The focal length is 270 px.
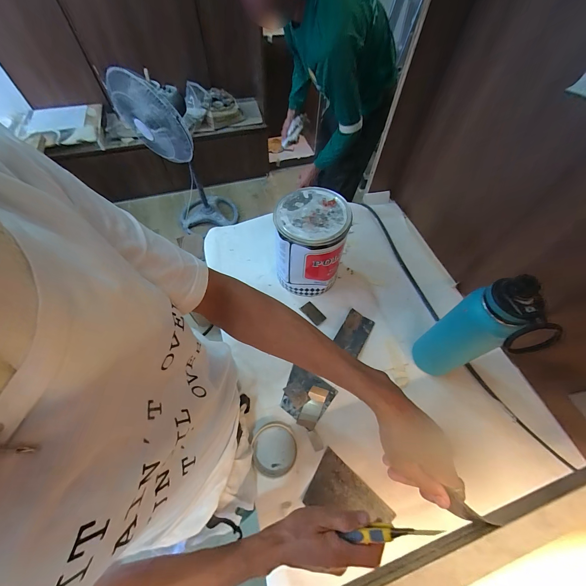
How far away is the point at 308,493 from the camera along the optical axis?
1.572ft

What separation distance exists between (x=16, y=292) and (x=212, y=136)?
2100mm

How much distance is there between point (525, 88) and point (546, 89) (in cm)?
4.8

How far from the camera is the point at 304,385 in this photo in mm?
564

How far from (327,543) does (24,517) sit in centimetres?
32.5

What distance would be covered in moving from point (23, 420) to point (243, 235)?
68.1 cm

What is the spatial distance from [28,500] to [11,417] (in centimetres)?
4.5

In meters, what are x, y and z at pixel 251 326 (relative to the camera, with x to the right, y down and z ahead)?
(-0.052, 0.042, 0.335)

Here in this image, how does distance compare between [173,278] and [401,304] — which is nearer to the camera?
[173,278]

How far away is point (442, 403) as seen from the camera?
1.873 ft

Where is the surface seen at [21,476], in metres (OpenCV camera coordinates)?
(-0.139, 0.094, 0.136)

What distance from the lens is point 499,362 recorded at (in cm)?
61.3

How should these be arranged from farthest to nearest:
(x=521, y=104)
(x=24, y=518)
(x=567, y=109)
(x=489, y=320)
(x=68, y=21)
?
(x=68, y=21) → (x=521, y=104) → (x=567, y=109) → (x=489, y=320) → (x=24, y=518)

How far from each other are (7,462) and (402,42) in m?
2.892

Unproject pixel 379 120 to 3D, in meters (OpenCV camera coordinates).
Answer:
(0.372, -0.745, 1.146)

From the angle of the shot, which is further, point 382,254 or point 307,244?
point 382,254

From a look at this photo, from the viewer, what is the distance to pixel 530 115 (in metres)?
0.535

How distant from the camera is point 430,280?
753 millimetres

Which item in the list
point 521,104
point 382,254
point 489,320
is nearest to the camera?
point 489,320

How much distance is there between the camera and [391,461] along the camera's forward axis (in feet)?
1.014

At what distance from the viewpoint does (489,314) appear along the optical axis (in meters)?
0.410

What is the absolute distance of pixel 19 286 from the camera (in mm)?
129

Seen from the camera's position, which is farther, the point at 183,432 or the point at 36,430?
the point at 183,432
